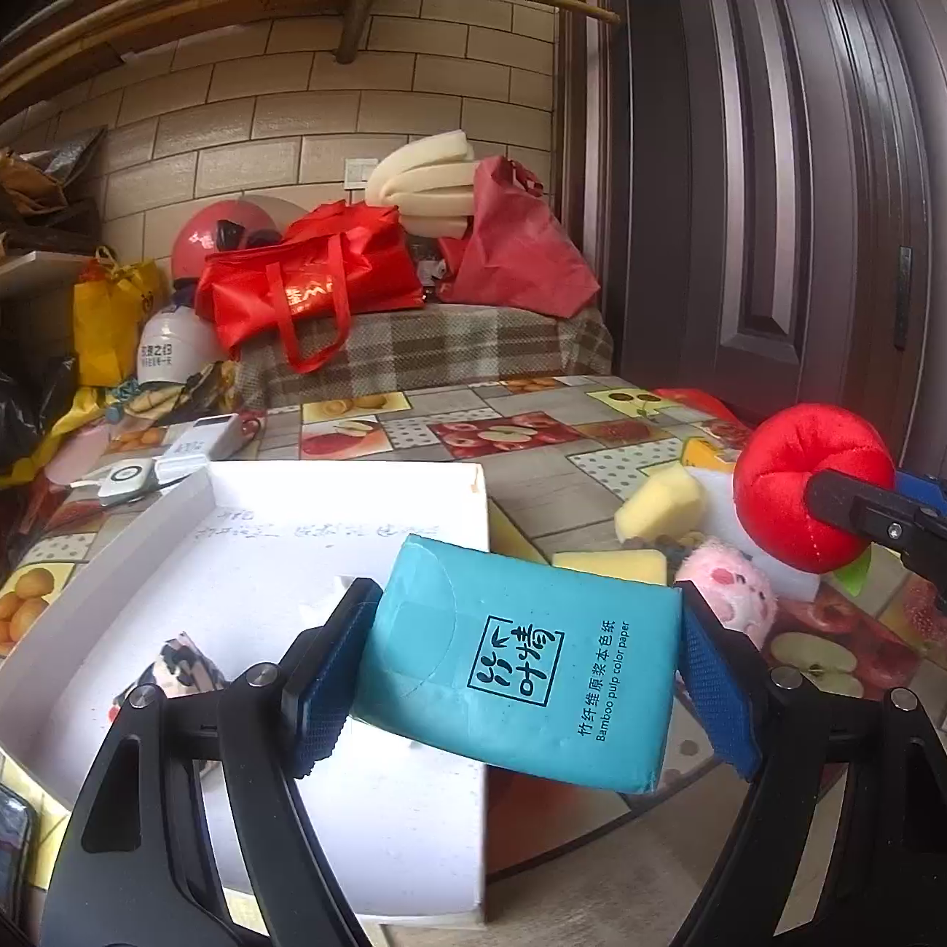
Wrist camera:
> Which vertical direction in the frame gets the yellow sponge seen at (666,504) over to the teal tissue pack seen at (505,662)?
down
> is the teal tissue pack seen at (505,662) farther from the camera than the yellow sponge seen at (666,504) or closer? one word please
closer
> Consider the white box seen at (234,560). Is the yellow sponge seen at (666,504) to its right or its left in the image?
right
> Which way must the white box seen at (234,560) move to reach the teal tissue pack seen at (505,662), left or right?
right
